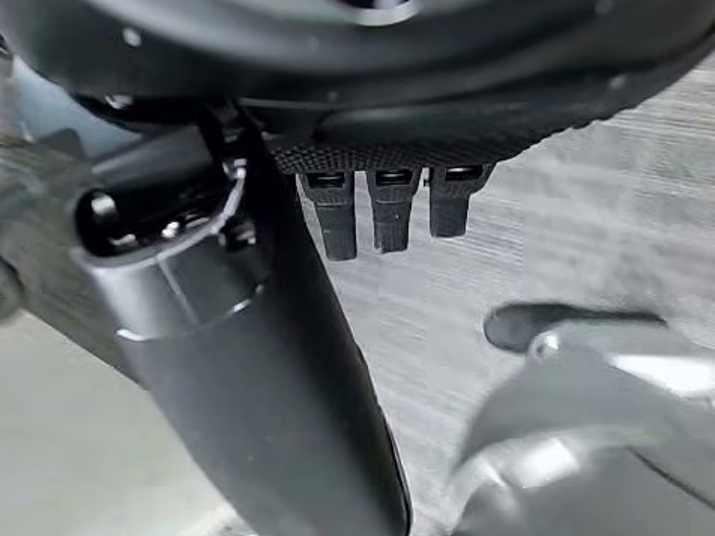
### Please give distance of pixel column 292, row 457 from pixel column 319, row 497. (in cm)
1.4 centimetres.

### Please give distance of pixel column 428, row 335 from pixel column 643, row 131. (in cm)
37.2 centimetres.

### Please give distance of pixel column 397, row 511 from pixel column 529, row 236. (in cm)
55.6 centimetres.

